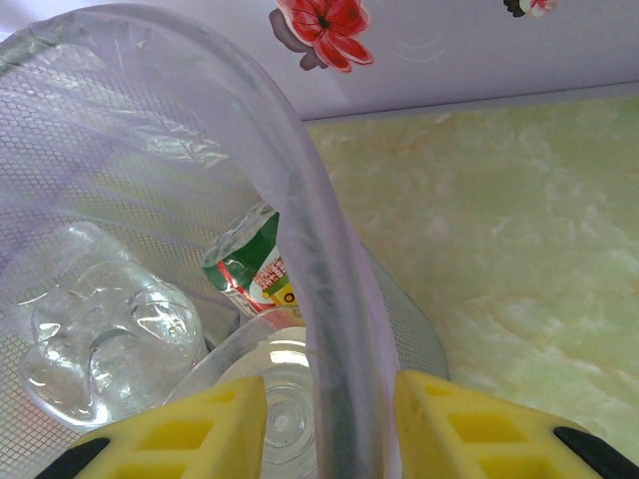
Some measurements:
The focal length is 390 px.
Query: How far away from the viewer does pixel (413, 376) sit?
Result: Roughly 8.5 cm.
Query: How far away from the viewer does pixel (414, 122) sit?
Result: Roughly 38.4 cm.
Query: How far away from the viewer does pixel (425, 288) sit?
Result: Roughly 33.2 cm.
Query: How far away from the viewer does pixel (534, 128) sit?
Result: Roughly 33.3 cm.
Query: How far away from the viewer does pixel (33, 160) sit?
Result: Roughly 19.1 cm.
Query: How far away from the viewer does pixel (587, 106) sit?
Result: Roughly 31.9 cm.
